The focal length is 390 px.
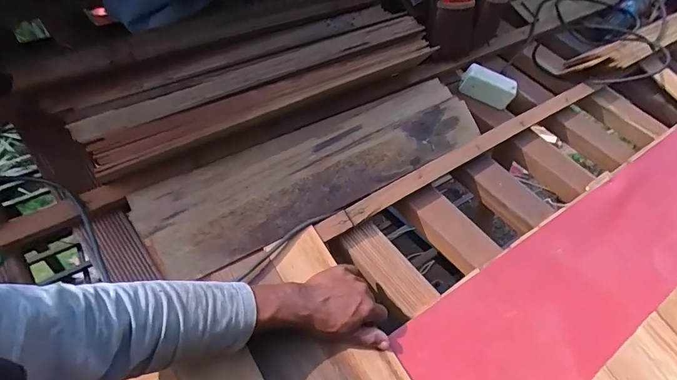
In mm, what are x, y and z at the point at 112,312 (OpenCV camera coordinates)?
(-208, 113, 357)

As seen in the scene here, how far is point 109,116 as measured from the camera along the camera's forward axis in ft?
1.69

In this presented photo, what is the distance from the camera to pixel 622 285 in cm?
66.2

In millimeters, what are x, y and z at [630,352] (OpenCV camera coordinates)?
(451, 251, 600)

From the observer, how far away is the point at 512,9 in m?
0.92

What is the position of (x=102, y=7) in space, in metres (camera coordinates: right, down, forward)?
(-0.437, -0.339, 0.721)

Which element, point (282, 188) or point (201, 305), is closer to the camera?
point (201, 305)

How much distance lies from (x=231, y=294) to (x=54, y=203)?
295mm

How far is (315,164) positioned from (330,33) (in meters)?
0.24

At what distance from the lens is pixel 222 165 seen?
0.59 m

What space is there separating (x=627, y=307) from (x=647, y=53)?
23.85 inches

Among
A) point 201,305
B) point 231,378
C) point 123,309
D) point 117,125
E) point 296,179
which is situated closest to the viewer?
point 123,309

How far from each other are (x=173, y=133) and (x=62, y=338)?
0.32 meters

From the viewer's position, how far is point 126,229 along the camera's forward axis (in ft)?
1.75

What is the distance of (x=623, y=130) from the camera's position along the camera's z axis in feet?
2.98

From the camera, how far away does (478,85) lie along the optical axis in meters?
0.76

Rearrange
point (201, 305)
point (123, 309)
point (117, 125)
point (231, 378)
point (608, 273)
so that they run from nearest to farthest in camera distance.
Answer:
point (123, 309), point (201, 305), point (231, 378), point (117, 125), point (608, 273)

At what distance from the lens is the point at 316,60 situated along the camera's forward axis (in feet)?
2.11

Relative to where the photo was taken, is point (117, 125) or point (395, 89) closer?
point (117, 125)

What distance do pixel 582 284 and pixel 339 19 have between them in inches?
24.42

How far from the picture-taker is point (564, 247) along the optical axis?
66.9 cm

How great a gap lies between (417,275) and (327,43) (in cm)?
41.9
